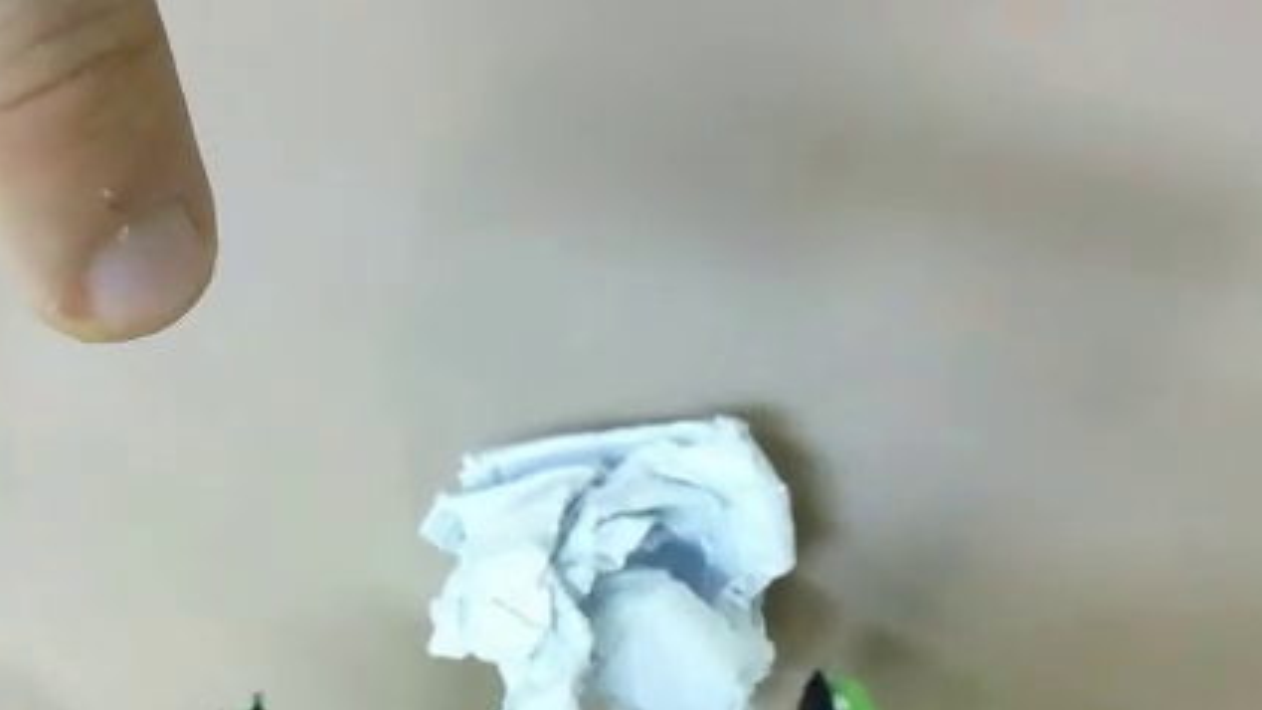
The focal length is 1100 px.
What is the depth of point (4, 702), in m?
0.237
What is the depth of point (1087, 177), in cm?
13.8
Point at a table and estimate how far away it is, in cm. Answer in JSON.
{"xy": [1111, 159], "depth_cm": 13.7}
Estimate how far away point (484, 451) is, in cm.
18.0
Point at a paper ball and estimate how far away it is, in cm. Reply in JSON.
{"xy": [607, 592], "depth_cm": 14.9}
